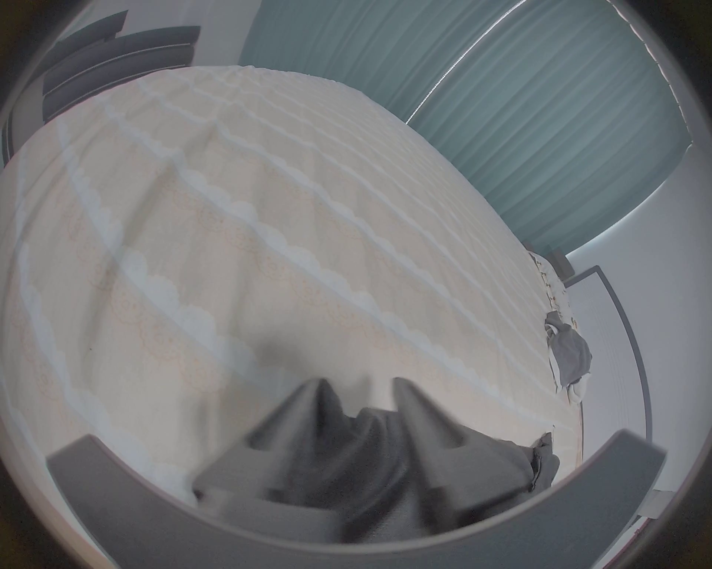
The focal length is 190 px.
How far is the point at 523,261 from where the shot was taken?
0.687 metres

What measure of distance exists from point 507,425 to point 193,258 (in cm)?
37.0

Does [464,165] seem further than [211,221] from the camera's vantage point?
Yes

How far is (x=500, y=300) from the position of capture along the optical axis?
30.8 cm

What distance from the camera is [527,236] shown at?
4.213 feet

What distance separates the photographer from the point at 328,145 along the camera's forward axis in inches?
9.39

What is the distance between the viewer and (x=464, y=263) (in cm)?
28.1

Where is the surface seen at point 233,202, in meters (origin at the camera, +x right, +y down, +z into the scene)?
(-0.092, -0.063, 0.125)

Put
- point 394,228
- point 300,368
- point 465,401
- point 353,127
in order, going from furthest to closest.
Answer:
point 353,127, point 394,228, point 465,401, point 300,368

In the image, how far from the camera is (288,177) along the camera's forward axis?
6.52 inches

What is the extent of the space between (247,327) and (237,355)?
0.016 meters

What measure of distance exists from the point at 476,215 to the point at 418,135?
22.68 inches

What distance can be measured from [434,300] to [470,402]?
11.3 centimetres

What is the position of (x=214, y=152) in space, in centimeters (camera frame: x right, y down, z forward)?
(-13.3, -12.5, 13.3)

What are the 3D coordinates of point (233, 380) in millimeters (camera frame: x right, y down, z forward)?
(-62, 49, 82)

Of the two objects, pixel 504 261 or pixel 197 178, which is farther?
pixel 504 261

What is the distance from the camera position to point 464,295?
23.7cm

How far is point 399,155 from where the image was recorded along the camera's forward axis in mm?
382

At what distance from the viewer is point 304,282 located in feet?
0.420

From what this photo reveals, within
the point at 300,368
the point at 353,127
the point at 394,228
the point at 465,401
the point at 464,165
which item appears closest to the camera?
the point at 300,368

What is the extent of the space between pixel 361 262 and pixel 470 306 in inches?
6.72

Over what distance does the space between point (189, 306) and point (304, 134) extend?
0.866ft

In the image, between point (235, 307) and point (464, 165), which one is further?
point (464, 165)
